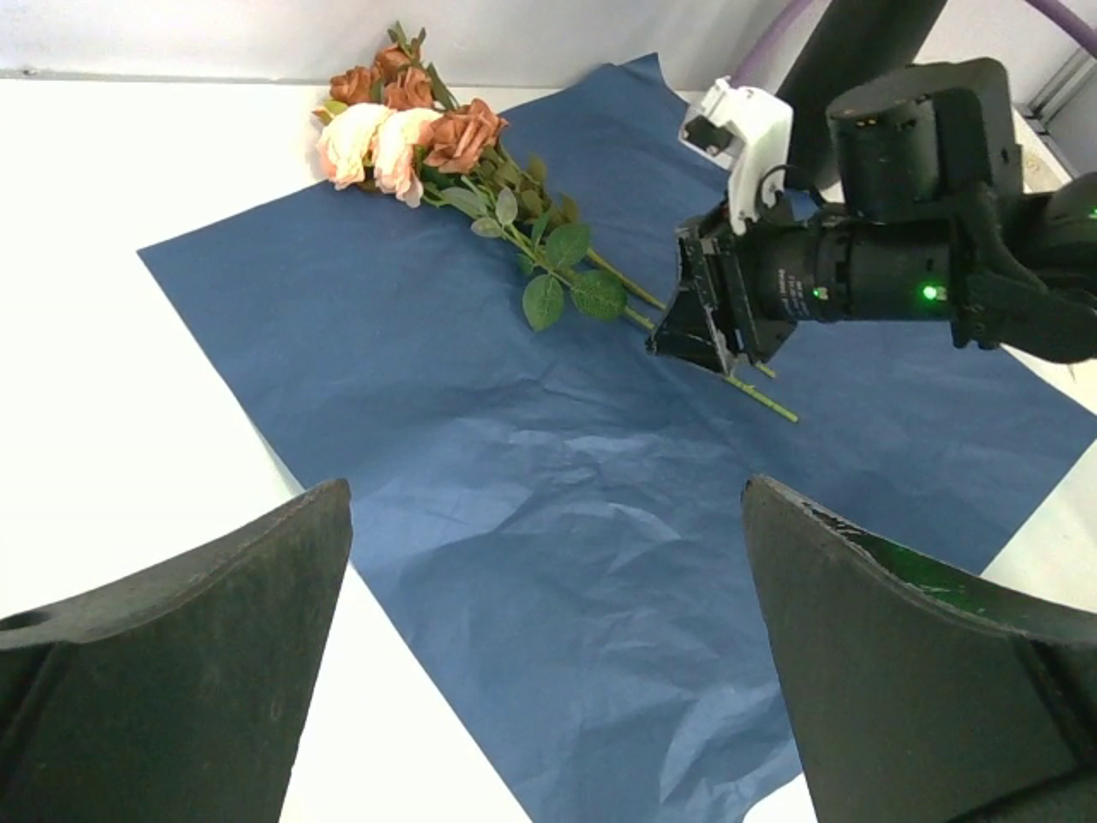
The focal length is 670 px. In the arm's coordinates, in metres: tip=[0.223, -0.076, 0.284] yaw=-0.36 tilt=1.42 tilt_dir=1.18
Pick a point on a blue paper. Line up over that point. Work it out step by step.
Blue paper: at (545, 480)
Going straight down, the gripper lands at: (475, 686)
Offset right in the picture ≈ 0.041 m
Offset up in the picture ≈ 0.131 m
Picture right, in the arm's axes = (cos(yaw), sin(yaw)) = (cos(-0.36), sin(-0.36)) = (0.936, -0.352)
Picture up, in the arm's axes = (-sin(yaw), cos(yaw)) = (0.352, 0.936)
Move = offset right × picture right + offset up × picture up = 0.041 × (0.936, -0.352) + 0.131 × (0.352, 0.936) = (0.084, 0.108) m
Target = tip + move = (0.223, -0.076) + (0.084, 0.108) = (0.307, 0.032) m
Distance to move = √(0.084² + 0.108²) = 0.137 m
Lined up before the move (within 0.02 m)? 0.137 ≥ 0.02, so no
